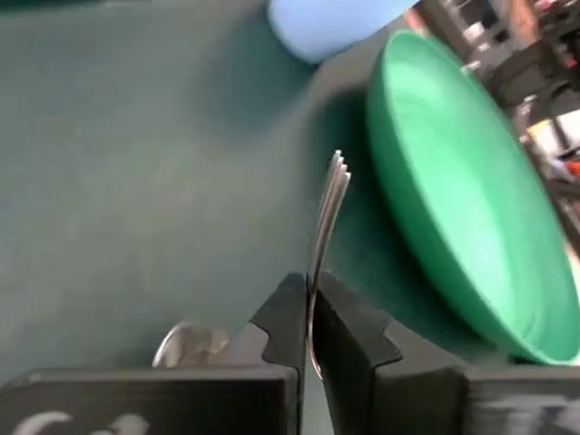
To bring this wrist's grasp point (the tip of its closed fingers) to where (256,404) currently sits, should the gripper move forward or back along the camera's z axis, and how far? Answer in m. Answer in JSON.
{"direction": "back", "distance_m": 0.074}

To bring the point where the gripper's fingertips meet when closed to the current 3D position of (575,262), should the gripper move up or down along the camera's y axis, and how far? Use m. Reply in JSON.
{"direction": "down", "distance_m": 0.037}

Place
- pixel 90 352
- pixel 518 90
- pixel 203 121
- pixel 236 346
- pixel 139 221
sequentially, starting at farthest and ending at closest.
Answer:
pixel 518 90 → pixel 203 121 → pixel 139 221 → pixel 90 352 → pixel 236 346

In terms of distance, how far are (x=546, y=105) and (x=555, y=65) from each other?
0.06m

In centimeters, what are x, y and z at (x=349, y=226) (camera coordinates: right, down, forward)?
(3.1, 0.5, 20.6)

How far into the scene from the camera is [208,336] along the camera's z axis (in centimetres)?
12.9

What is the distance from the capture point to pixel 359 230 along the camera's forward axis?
0.21 meters

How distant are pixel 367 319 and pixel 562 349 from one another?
0.26 meters

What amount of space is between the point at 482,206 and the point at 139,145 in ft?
0.93

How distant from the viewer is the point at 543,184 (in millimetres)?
508

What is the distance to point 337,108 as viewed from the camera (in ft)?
0.81

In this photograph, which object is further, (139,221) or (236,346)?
(139,221)

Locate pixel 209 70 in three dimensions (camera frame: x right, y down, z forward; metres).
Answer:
(-0.037, -0.068, 0.180)

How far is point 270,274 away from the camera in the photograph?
0.515 ft

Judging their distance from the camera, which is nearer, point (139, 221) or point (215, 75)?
point (139, 221)

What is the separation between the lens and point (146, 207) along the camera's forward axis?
0.434ft

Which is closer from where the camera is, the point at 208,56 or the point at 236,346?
the point at 236,346

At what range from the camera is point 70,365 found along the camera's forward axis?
0.10 metres

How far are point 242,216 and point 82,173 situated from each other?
0.06 metres

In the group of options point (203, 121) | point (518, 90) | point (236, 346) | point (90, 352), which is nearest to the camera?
point (236, 346)

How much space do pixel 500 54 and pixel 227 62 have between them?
0.45 meters

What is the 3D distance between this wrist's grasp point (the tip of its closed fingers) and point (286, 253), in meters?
0.06

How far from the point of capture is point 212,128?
0.17 metres

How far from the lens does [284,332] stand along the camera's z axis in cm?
6.9

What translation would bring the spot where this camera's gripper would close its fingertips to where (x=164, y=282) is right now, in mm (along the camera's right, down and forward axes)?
(-46, 1, 16)

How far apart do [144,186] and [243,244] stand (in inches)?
1.71

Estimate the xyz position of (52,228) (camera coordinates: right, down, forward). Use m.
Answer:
(-0.069, 0.003, 0.109)
